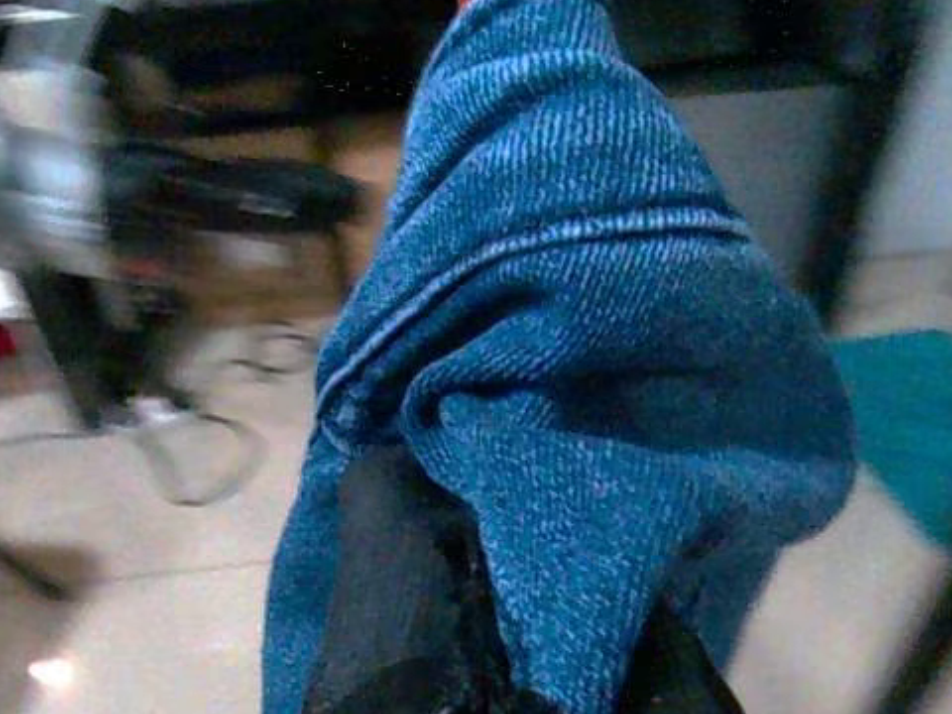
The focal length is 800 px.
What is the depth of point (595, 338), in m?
0.08
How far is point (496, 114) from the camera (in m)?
0.09
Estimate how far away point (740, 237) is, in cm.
8.2
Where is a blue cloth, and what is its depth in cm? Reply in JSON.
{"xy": [568, 324], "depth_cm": 7.7}
